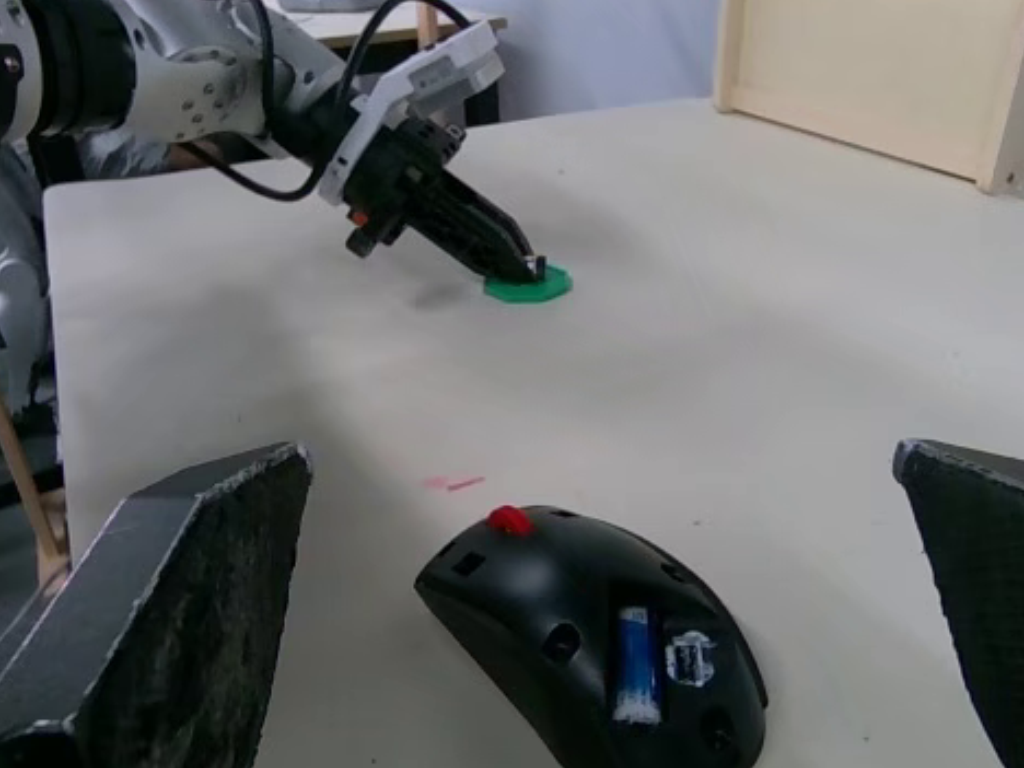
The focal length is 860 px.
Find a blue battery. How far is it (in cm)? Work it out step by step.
Location: (635, 664)
Opposite edges: (636, 607), (636, 723)
Apparent size = 723 − 607 = 116 px
Real size ≈ 3.0 cm
Distance from the camera = focal length × real size ÷ apparent size = 860 × 3.0 ÷ 116 = 22.2 cm
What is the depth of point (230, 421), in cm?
35.5
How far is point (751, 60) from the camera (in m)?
0.77
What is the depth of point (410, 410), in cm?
35.9
